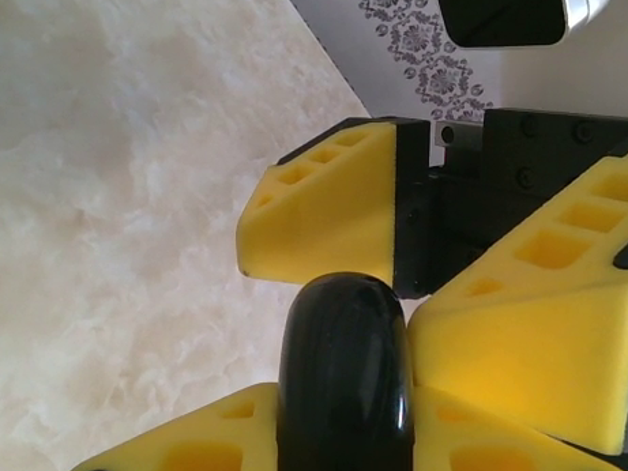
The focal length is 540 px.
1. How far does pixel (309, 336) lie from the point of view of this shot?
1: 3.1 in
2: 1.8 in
1
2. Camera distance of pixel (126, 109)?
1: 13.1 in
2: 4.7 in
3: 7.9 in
1
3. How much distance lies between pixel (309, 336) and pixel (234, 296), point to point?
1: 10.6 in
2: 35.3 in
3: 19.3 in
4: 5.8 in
1
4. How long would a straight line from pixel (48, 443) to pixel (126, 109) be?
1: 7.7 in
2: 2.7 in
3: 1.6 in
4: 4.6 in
1
